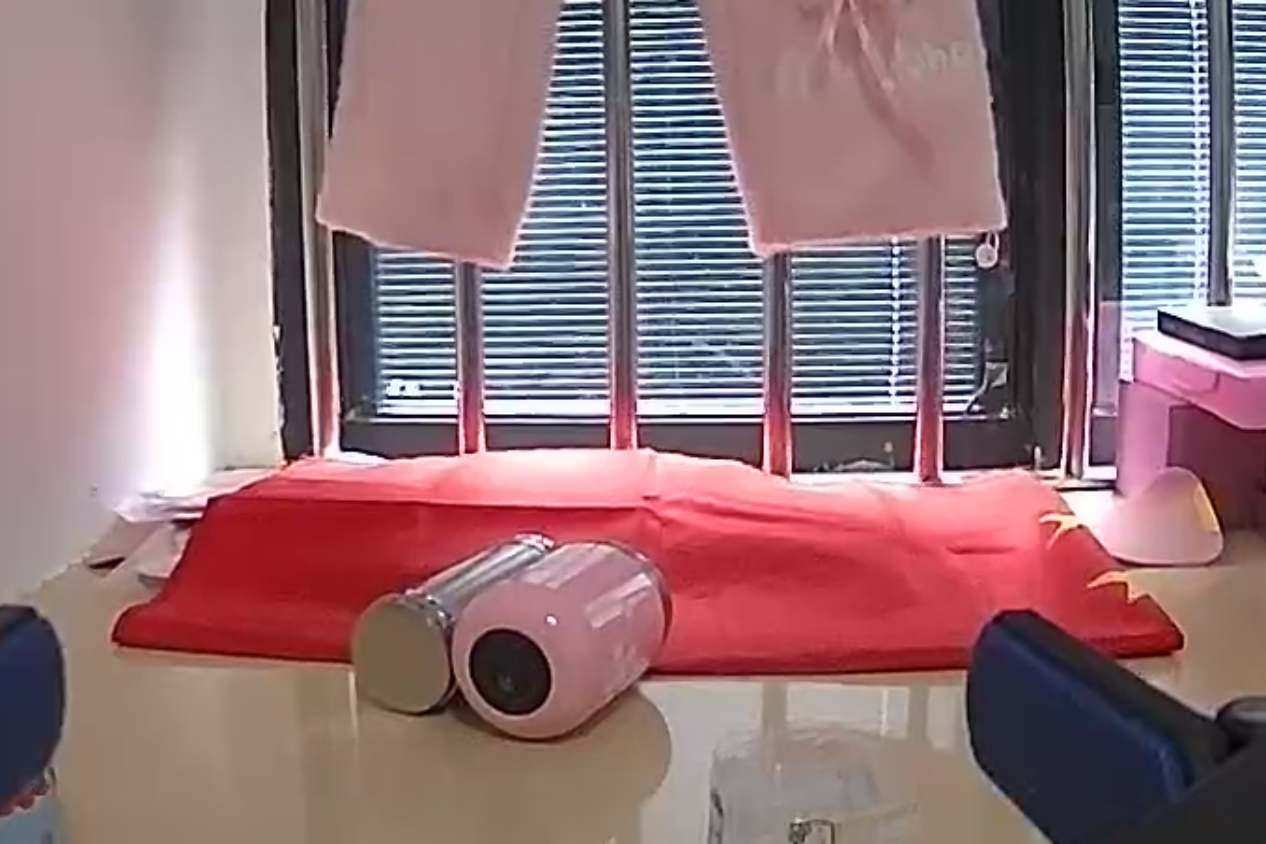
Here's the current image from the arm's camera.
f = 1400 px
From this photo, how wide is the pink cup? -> 79mm
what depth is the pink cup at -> 651mm
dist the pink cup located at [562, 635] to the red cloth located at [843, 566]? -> 299mm
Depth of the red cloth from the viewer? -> 881mm
